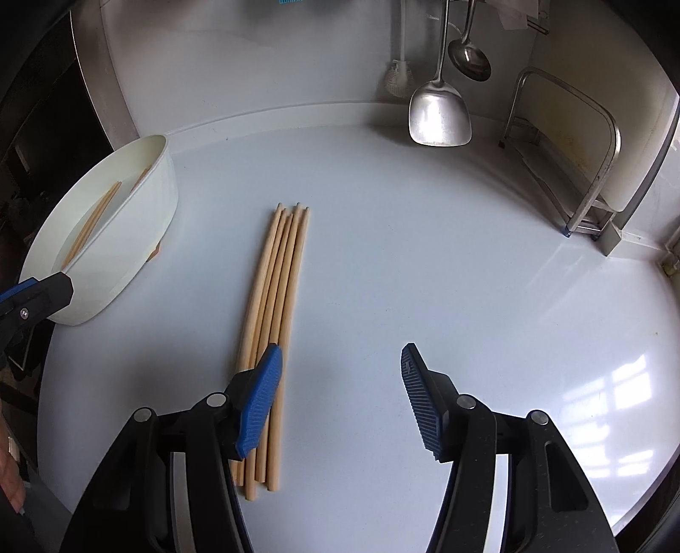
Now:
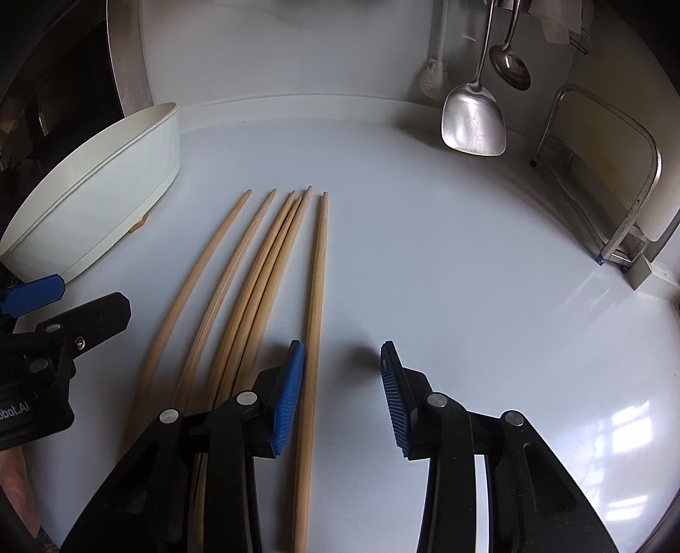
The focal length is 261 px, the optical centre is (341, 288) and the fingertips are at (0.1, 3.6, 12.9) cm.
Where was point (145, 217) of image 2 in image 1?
[158, 246]
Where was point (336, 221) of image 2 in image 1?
[318, 231]
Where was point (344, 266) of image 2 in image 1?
[333, 271]
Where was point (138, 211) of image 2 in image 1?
[152, 243]
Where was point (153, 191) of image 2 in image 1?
[161, 224]
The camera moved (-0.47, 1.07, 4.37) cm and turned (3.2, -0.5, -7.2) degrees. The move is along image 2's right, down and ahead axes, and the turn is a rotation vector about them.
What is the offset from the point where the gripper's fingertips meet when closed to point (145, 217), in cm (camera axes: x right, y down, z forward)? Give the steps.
In image 1: (158, 246)
Lens distortion: too large to triangulate
Depth by eye ≈ 19.2 cm
Right of the camera ≈ -18.8 cm
Down from the camera ≈ -6.8 cm
Offset = (right, down, depth) − fingertips = (-18.8, -6.8, 19.2) − (0.1, 3.6, 12.9) = (-18.9, -10.4, 6.3) cm
Between the fingers? no
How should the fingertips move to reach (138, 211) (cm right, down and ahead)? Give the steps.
In image 1: (152, 243)
Lens distortion: too large to triangulate
Depth by eye ≈ 17.4 cm
Right of the camera ≈ -18.1 cm
Down from the camera ≈ -6.9 cm
Offset = (right, down, depth) − fingertips = (-18.1, -6.9, 17.4) − (0.1, 3.6, 12.9) = (-18.2, -10.5, 4.5) cm
Between the fingers? no
